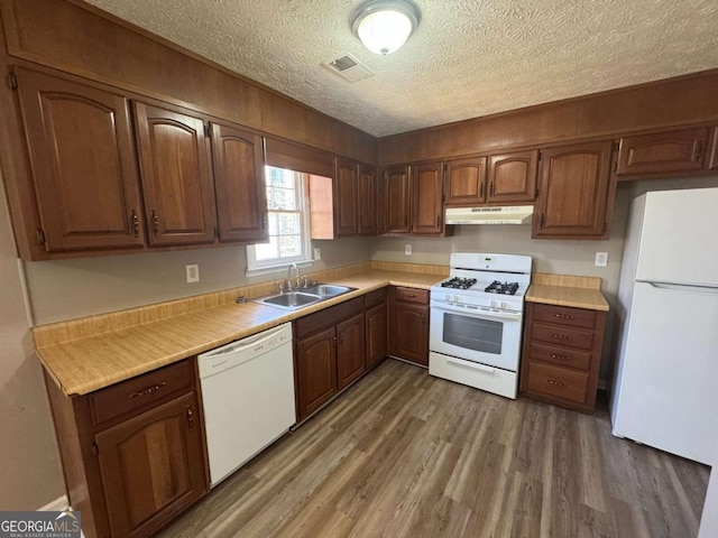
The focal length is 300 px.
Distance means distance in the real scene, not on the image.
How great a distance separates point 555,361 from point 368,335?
1.57m

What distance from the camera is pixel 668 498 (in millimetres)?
1627

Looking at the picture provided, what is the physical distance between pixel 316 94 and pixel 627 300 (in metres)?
2.70

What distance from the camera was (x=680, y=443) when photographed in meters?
1.88

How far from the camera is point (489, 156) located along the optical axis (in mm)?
2699

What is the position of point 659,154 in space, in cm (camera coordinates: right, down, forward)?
(209, -80, 207)

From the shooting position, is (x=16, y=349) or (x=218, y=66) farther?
(x=218, y=66)

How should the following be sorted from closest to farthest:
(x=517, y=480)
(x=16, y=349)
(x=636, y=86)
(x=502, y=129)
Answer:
(x=16, y=349) → (x=517, y=480) → (x=636, y=86) → (x=502, y=129)

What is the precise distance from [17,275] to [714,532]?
3.00 metres

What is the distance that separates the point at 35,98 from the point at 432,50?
185 cm

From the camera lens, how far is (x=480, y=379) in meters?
2.65

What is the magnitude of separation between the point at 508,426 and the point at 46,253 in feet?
9.53

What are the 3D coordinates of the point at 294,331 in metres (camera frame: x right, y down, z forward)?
(-0.44, 0.43, 2.05)

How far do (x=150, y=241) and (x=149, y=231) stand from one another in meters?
0.05

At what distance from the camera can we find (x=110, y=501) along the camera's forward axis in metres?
1.25

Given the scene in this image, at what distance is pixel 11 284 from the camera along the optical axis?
1.38m

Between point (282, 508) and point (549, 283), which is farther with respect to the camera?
point (549, 283)

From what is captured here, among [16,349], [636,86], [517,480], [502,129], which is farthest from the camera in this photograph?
[502,129]

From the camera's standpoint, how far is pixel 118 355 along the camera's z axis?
1.38 meters

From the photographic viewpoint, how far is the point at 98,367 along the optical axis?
126 centimetres

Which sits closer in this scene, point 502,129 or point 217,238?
point 217,238

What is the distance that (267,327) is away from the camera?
1834mm

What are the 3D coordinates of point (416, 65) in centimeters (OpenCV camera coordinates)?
(35, -125, 182)
